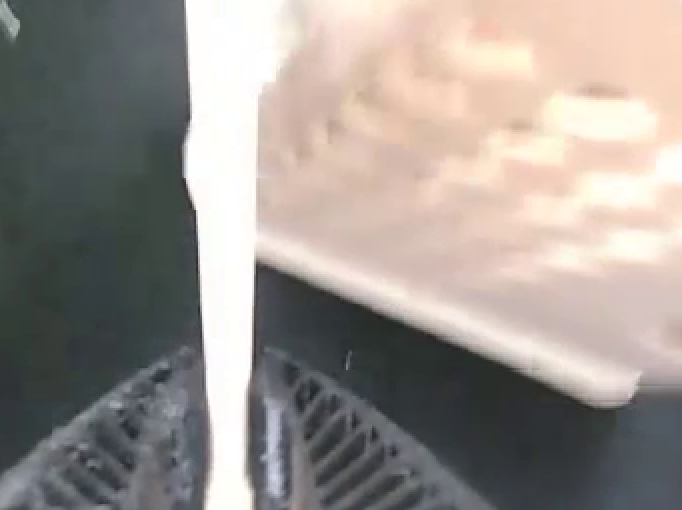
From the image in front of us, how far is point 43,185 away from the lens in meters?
0.21

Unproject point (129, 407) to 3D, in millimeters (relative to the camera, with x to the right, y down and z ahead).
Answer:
(-26, 19, 112)

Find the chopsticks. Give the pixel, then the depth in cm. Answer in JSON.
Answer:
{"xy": [219, 155], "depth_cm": 11.0}

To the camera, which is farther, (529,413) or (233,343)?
(529,413)

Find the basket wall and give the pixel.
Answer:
[569,195]

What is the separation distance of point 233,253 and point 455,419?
14.5 centimetres

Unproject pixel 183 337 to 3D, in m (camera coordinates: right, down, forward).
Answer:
(-0.039, 0.020, 0.221)

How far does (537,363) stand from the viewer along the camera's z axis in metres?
0.25

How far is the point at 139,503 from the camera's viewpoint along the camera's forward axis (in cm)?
9.9

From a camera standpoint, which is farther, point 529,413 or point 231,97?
point 529,413

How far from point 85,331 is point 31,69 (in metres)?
0.07

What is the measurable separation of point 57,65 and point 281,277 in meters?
0.08

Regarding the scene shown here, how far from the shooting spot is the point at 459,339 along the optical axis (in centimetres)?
24.9

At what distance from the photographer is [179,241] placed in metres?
0.22

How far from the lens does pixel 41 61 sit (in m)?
0.22

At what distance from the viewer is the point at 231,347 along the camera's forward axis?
12.1cm

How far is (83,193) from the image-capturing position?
21.7 cm

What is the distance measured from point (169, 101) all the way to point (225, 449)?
0.410 feet
